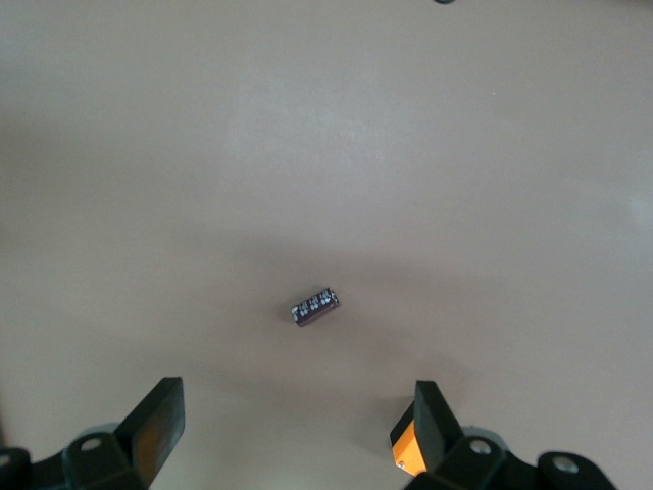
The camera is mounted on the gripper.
**What forward advance puts the fingertips level with the small black component at pixel column 318, row 305 (m)? Just the number.**
0.362

